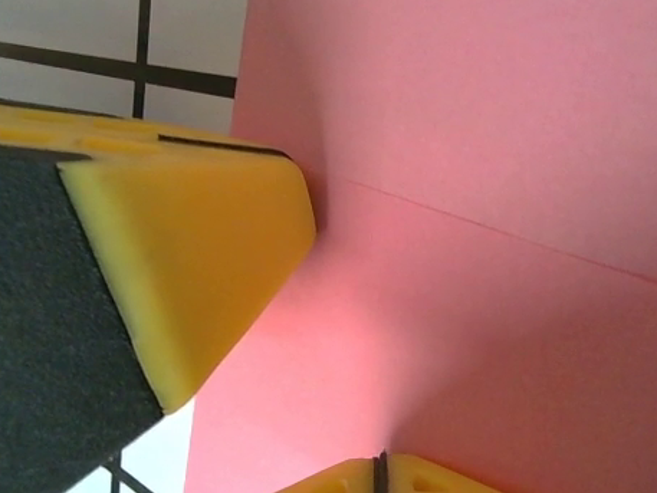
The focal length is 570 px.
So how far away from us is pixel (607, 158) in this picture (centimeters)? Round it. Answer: 7 cm, roughly.
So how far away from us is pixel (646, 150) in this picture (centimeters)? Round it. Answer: 7 cm, roughly.
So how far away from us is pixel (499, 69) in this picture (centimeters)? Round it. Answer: 8 cm, roughly.
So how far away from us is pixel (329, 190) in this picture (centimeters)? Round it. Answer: 10 cm, roughly.
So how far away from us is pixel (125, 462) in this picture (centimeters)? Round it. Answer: 15 cm, roughly.
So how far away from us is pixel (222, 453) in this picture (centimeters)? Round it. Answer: 12 cm, roughly.
